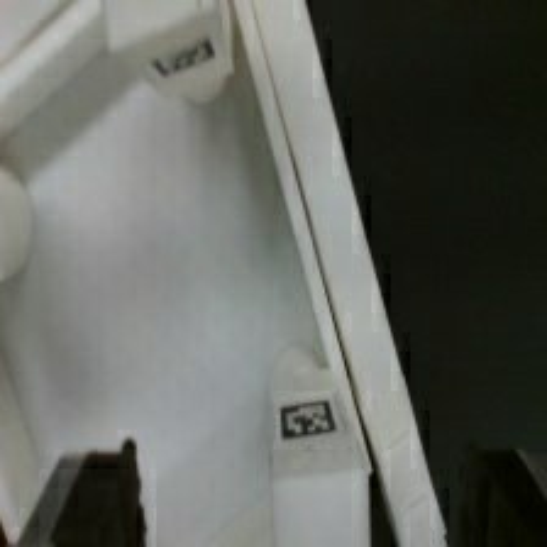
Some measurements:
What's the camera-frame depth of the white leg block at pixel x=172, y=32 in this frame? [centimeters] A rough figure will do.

In camera coordinates, the white leg block at pixel x=172, y=32 has a depth of 11 cm.

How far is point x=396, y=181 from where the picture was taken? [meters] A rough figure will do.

Relative to the camera, point x=396, y=181 sits at a depth of 0.20 m.

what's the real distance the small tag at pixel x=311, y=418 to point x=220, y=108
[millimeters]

The small tag at pixel x=311, y=418 and point x=220, y=108 sit about 102 mm from each other.

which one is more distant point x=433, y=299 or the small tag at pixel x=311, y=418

For point x=433, y=299 versus the small tag at pixel x=311, y=418, the deeper object is point x=433, y=299.

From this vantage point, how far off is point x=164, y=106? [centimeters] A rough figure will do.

In this image, the depth of point x=164, y=106 is roughly 20 cm.

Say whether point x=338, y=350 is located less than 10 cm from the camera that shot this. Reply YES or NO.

NO

